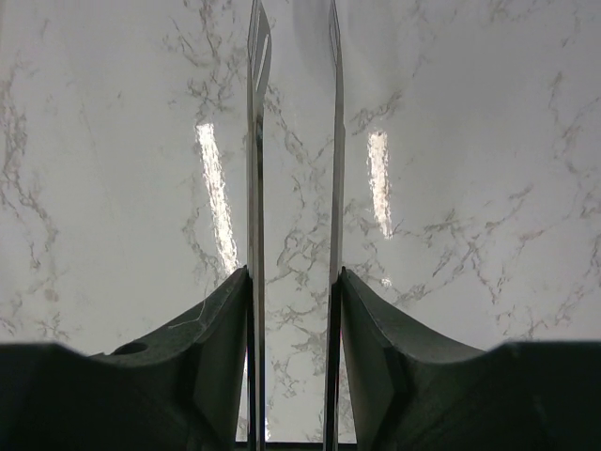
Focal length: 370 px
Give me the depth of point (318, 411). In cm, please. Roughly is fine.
33 centimeters.

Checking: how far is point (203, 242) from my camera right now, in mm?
285 millimeters.

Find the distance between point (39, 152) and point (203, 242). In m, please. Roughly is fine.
0.14 meters.

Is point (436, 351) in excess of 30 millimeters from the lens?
Yes.

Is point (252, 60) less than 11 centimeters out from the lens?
No.

